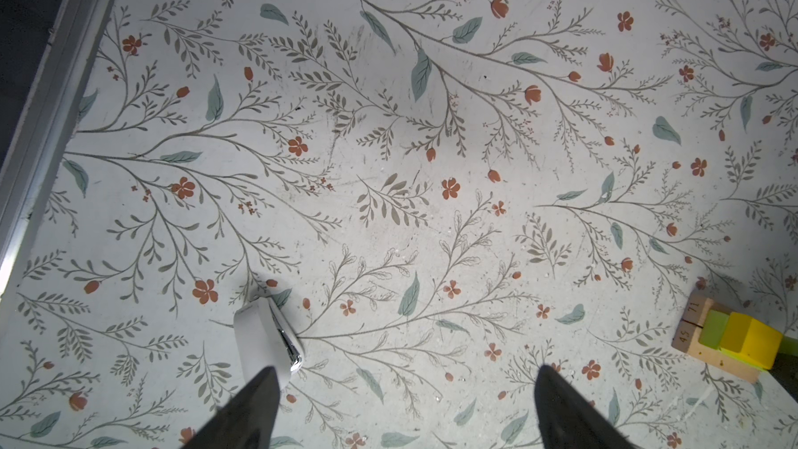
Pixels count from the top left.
Query: From the camera's own point of view, is the yellow cube at (x=750, y=341) toward its left or right?
Result: Right.
Query: Which half of the photo would a careless crop have to discard to lose the yellow cube at (x=750, y=341), left or right?
Result: Right.
